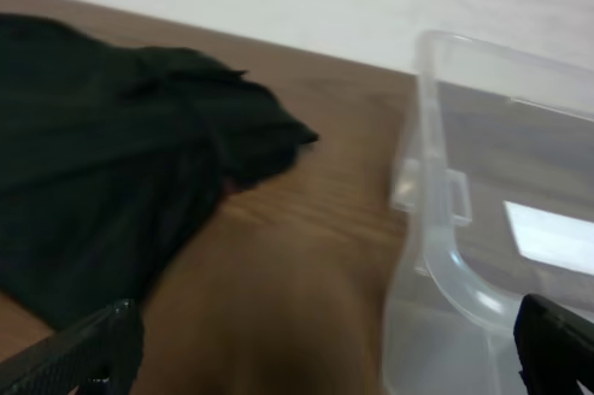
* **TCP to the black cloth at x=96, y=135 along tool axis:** 16.9 centimetres
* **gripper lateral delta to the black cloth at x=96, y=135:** left by 14.5 centimetres
